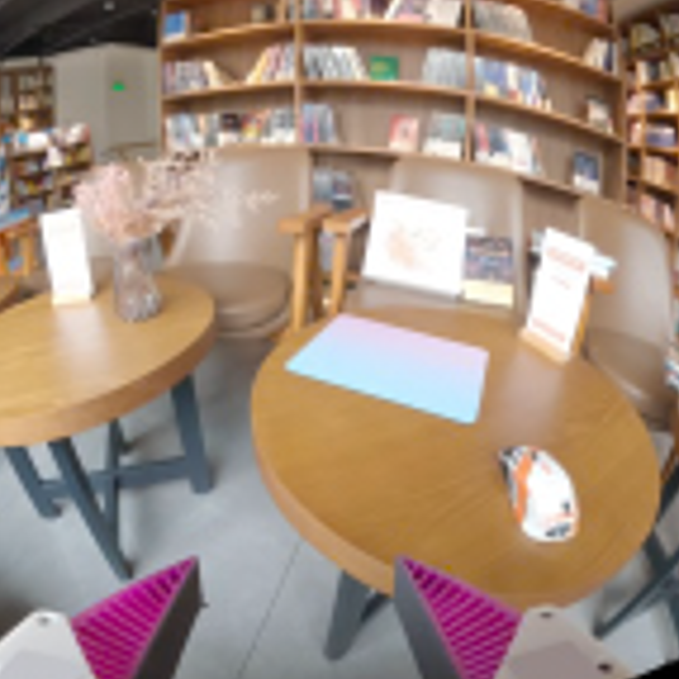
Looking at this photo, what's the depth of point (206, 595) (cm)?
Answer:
Approx. 73.0cm
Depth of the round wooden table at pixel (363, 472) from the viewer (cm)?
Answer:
Approx. 40.4cm
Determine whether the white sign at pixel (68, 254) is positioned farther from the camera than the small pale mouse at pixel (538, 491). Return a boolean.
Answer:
True
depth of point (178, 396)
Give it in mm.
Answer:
Approx. 828mm
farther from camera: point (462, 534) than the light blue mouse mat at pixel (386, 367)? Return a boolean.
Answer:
False
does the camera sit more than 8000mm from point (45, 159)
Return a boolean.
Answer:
False
